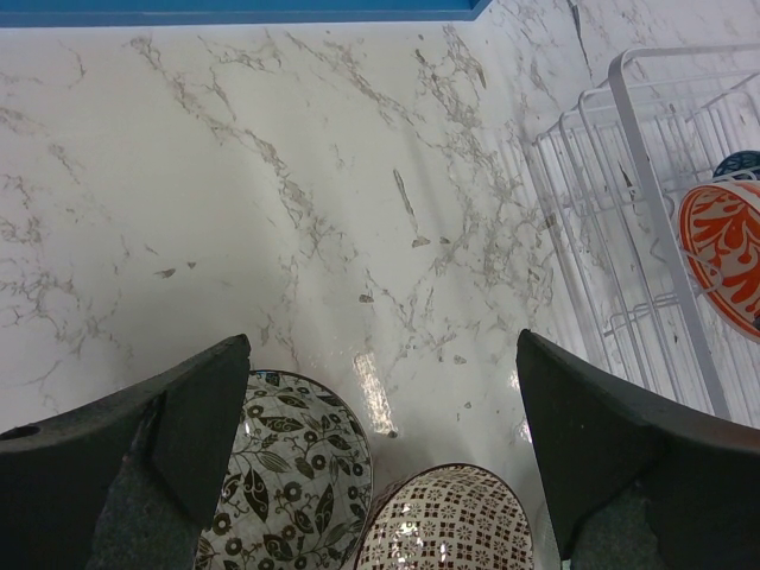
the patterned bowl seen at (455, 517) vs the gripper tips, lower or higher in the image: Lower.
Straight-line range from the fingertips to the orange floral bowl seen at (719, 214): 26.9 cm.
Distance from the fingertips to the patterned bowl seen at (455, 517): 15.4 cm.
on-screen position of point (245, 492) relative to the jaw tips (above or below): Below.
